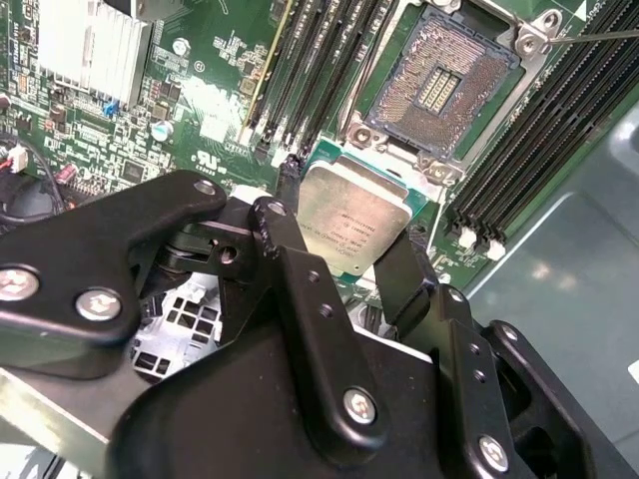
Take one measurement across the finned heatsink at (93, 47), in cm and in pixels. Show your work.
True size ≈ 4.7 cm
Endpoints: (39, 36), (145, 59)
Size in the image = √((145 − 39)² + (59 − 36)²) = 108 px
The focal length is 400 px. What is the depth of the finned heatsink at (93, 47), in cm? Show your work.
Depth = focal length × true size ÷ size in the image = 400 × 4.7 ÷ 108 = 17.4 cm
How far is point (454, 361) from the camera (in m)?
0.085
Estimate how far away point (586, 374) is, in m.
0.169
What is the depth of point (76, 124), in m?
0.211
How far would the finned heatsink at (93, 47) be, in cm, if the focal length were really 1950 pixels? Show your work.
Depth = focal length × true size ÷ size in the image = 1950 × 4.7 ÷ 108 = 84.9 cm
